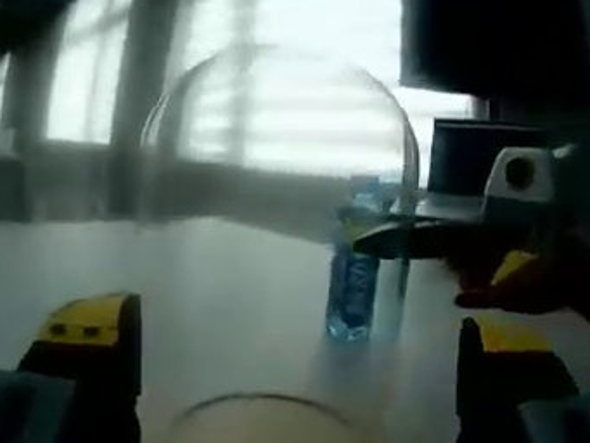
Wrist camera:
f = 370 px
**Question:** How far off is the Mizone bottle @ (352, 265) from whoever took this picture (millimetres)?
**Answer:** 443

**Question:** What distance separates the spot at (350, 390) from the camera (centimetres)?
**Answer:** 35

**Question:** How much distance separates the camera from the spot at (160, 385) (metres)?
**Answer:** 0.32

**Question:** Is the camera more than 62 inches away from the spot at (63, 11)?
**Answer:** Yes.

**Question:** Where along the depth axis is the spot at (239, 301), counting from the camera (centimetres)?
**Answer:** 58

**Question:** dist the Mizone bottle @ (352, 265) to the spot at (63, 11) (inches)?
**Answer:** 167

